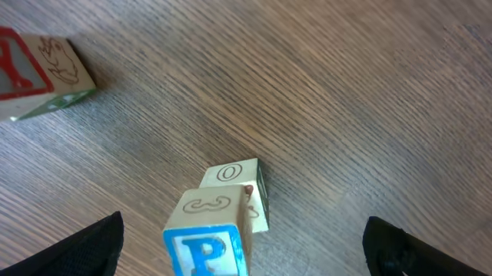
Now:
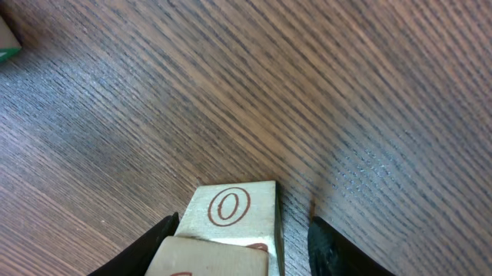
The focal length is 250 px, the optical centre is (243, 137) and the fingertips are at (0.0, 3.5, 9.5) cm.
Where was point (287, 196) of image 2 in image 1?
[267, 168]
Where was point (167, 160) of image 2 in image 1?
[187, 152]
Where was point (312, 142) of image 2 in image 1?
[277, 131]
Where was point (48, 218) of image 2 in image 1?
[102, 207]
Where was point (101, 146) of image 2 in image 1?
[143, 146]
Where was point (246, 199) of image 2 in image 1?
[239, 168]
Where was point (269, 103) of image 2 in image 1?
[248, 108]
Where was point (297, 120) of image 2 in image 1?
[266, 117]
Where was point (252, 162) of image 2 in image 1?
[242, 147]
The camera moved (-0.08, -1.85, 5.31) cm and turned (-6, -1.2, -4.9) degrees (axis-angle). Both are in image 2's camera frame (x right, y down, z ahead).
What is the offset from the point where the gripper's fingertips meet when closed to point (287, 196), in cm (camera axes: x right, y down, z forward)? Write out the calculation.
Match in image 1: (267, 168)
Lens distortion: small
Without the rotation = (267, 168) rotated by (6, 1.2, 4.9) degrees = (270, 144)
Shift in y = 144 - 196 = -52 px
Pixels from centre = 144 - 137 = 7 px
Depth = (focal length · move down - pixels from centre · move ahead) / shift = (250 · (-1.85) - 7 · 5.31) / (-52) = (-462.5 - 37.17) / (-52) = -499.67 / (-52) = 9.6 cm
Right of the camera = (x - centre x) · depth / focal length = (287 - 243) · 9.6 / 250 = 1.7 cm
Down from the camera = (y - centre y) · depth / focal length = (196 - 137) · 9.6 / 250 = 2.3 cm
From the fingertips = (right, down, depth) - fingertips = (1.7, 2.3, 9.6) - (0.0, 3.5, 9.5) = (1.7, -1.2, 0.1) cm
Would the fingertips close on that exact spot? maybe
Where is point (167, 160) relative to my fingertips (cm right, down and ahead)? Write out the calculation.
Match in image 1: (187, 152)
Lens distortion: small
Without the rotation = (187, 152) rotated by (6, 1.2, 4.9) degrees = (193, 121)
Shift in y = 121 - 160 = -39 px
Pixels from centre = 121 - 137 = -16 px
Depth = (focal length · move down - pixels from centre · move ahead) / shift = (250 · (-1.85) - (-16) · 5.31) / (-39) = (-462.5 - (-84.96)) / (-39) = -377.54 / (-39) = 9.7 cm
Right of the camera = (x - centre x) · depth / focal length = (167 - 243) · 9.7 / 250 = -2.9 cm
Down from the camera = (y - centre y) · depth / focal length = (160 - 137) · 9.7 / 250 = 0.9 cm
From the fingertips = (right, down, depth) - fingertips = (-2.9, 0.9, 9.7) - (0.0, 3.5, 9.5) = (-2.9, -2.6, 0.2) cm
Would the fingertips close on that exact spot? no
